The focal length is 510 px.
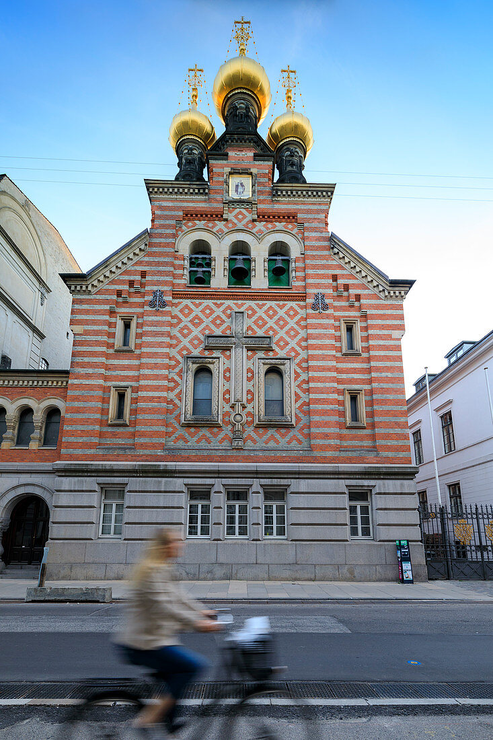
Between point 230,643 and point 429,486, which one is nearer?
point 230,643

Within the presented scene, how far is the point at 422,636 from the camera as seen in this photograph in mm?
10547

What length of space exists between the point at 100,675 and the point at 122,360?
1601cm

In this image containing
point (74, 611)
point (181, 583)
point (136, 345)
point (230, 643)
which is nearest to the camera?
point (230, 643)

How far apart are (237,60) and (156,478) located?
24.6 meters

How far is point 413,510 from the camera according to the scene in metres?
20.9

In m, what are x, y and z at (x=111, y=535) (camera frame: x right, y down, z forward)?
(-5.46, 6.67, 20.72)

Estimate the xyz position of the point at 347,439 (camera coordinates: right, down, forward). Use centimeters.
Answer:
(428, 295, 2173)

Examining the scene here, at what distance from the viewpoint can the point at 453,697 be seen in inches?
273

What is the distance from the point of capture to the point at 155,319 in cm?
2295

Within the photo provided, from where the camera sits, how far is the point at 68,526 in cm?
2044

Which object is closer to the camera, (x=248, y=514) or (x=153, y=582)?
(x=153, y=582)

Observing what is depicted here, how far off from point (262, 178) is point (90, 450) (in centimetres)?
1535

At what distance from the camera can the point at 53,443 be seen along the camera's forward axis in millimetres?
22938

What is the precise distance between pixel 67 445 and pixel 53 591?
284 inches

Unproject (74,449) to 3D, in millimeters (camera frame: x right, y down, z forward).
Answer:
(-7126, 3271, 21219)

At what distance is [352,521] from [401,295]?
1033 cm

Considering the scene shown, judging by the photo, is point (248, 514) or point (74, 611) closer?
point (74, 611)

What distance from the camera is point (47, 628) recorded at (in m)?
11.2

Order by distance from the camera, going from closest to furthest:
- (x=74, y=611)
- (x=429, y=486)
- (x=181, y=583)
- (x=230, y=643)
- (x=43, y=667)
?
(x=230, y=643), (x=43, y=667), (x=74, y=611), (x=181, y=583), (x=429, y=486)

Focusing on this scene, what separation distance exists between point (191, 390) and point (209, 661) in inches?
563

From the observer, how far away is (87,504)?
20.6 metres

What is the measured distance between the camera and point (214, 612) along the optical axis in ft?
18.0
